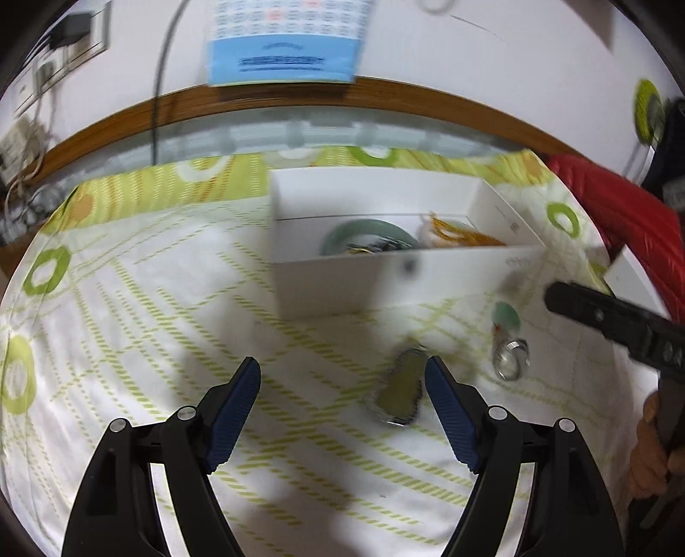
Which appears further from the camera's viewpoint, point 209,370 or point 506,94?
point 506,94

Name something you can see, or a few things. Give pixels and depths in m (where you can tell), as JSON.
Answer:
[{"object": "green-patterned cloth", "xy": [142, 326], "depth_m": 0.128}, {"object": "green jade bangle", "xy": [363, 230]}, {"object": "gourd-shaped pendant", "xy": [398, 394], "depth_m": 0.122}]

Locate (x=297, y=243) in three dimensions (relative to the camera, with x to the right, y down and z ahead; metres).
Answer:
(-0.032, -0.034, 0.183)

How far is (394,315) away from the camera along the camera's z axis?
6.03 inches

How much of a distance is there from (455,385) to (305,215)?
0.162 m

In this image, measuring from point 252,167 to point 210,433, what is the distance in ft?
0.801

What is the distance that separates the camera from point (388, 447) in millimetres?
106

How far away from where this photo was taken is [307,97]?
0.231 meters

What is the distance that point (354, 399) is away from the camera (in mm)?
121

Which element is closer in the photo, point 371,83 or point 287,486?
point 287,486

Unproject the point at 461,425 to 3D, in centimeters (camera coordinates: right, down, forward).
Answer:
(3.9, 4.5, 7.3)

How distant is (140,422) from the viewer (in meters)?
0.094

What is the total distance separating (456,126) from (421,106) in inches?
3.39

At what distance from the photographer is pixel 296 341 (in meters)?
0.138

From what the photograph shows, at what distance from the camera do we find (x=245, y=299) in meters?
0.151

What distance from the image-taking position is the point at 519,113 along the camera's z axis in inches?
11.20

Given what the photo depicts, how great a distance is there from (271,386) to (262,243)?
0.338 feet

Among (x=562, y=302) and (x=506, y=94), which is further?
(x=506, y=94)
